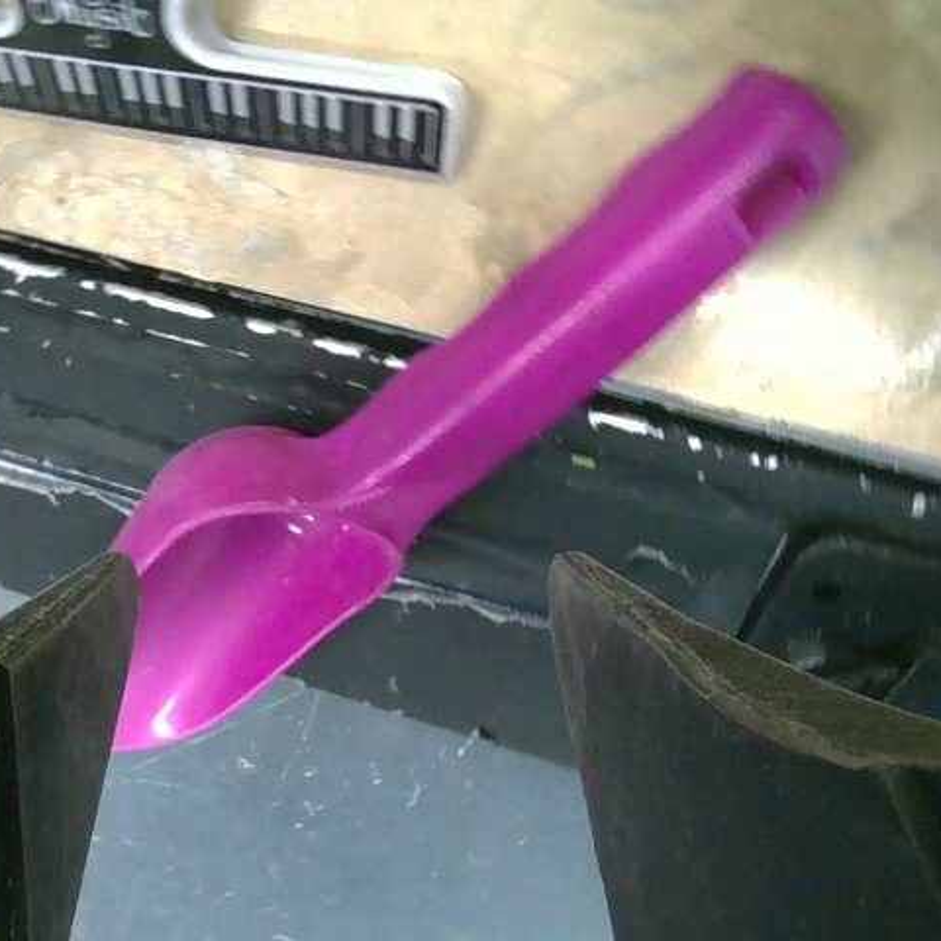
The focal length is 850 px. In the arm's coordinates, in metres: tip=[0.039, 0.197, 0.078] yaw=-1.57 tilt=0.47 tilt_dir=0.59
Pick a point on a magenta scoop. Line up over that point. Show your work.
Magenta scoop: pixel (275, 500)
Going straight down, the gripper lands at: (385, 483)
Error right in the image ≈ -0.022 m
Error up in the image ≈ -0.003 m
Image right, in the arm's axes = (cos(yaw), sin(yaw)) = (cos(-1.57), sin(-1.57)) = (0.001, -1.000)
Image up, in the arm's axes = (-sin(yaw), cos(yaw)) = (1.000, 0.001)
Move = error right × image right + error up × image up = -0.022 × (0.001, -1.000) + (-0.003) × (1.000, 0.001) = (-0.003, 0.022) m
Target = tip + move = (0.039, 0.197) + (-0.003, 0.022) = (0.036, 0.219) m
Length of the move = √((-0.003)² + 0.022²) = 0.022 m
Lined up before moving (within 0.02 m)? 0.022 ≥ 0.02, so no
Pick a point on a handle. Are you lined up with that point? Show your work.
Handle: pixel (724, 185)
Going straight down, the gripper lands at: (385, 483)
Error right in the image ≈ 0.055 m
Error up in the image ≈ 0.061 m
Image right, in the arm's axes = (cos(yaw), sin(yaw)) = (cos(-1.57), sin(-1.57)) = (0.001, -1.000)
Image up, in the arm's axes = (-sin(yaw), cos(yaw)) = (1.000, 0.001)
Move = error right × image right + error up × image up = 0.055 × (0.001, -1.000) + 0.061 × (1.000, 0.001) = (0.061, -0.055) m
Target = tip + move = (0.039, 0.197) + (0.061, -0.055) = (0.100, 0.142) m
Length of the move = √(0.061² + (-0.055)²) = 0.082 m
Lined up (within 0.02 m)? 0.082 ≥ 0.02, so no
